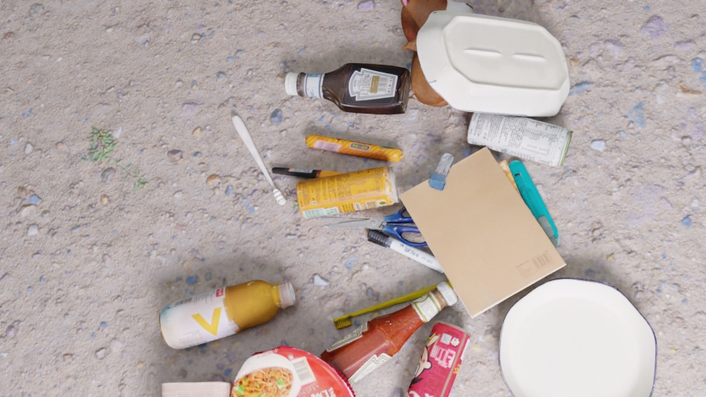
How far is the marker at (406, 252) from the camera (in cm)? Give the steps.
Edge pixels: (367, 232), (441, 266)
True size parallel to the image plane ~ 11.8 cm
Size in the image = sqrt((441 - 367)**2 + (266 - 232)**2) = 81 px
Focal length ~ 720 px
Depth = focal length * true size / size in the image = 720 * 11.8 / 81 = 104.9 cm
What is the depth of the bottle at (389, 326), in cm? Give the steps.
Edge pixels: (335, 368), (453, 288)
True size parallel to the image plane ~ 19.5 cm
Size in the image = sqrt((453 - 335)**2 + (368 - 288)**2) = 143 px
Depth = focal length * true size / size in the image = 720 * 19.5 / 143 = 98.2 cm
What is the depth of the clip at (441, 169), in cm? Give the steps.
Edge pixels: (448, 152), (434, 189)
True size parallel to the image plane ~ 5.6 cm
Size in the image = sqrt((448 - 434)**2 + (189 - 152)**2) = 40 px
Depth = focal length * true size / size in the image = 720 * 5.6 / 40 = 100.8 cm
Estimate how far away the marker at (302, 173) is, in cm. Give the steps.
Edge pixels: (271, 169), (342, 174)
True size parallel to the image plane ~ 10.9 cm
Size in the image = sqrt((342 - 271)**2 + (174 - 169)**2) = 71 px
Depth = focal length * true size / size in the image = 720 * 10.9 / 71 = 110.5 cm
